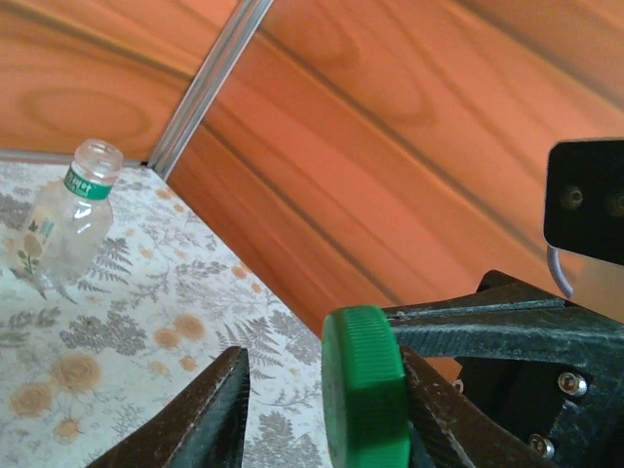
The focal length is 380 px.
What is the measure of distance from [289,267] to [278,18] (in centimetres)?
44.5

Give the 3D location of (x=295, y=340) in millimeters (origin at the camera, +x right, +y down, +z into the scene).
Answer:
(-26, 168, 593)

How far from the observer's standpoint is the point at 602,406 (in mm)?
106

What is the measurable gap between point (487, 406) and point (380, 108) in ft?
1.811

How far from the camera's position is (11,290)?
1.202 ft

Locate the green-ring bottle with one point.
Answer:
(68,219)

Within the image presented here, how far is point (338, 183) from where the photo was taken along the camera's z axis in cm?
65.4

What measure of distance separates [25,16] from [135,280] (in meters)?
0.342

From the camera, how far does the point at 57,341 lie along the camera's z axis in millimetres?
355

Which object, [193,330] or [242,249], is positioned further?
[242,249]

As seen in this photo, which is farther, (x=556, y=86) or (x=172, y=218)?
(x=172, y=218)

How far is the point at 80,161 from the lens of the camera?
344mm

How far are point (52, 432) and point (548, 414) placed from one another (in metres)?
0.348

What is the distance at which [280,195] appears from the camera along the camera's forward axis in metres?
0.698

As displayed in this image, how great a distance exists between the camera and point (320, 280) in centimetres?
68.1

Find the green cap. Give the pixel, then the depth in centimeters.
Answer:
(364, 390), 7.3 centimeters

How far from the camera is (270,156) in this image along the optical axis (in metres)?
0.700

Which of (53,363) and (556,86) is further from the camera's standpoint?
(556,86)

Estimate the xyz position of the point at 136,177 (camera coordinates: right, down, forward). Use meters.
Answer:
(-0.314, -0.098, 0.674)
